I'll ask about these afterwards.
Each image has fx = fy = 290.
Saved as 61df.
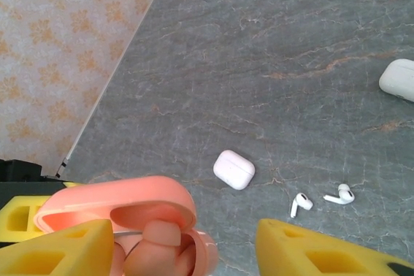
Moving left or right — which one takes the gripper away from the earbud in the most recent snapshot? Left.
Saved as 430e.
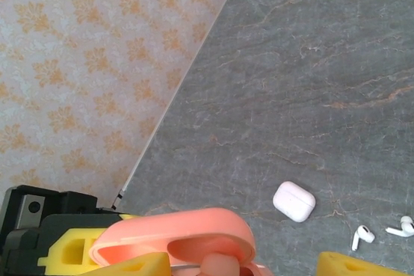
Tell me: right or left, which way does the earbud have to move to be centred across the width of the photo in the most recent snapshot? Left.
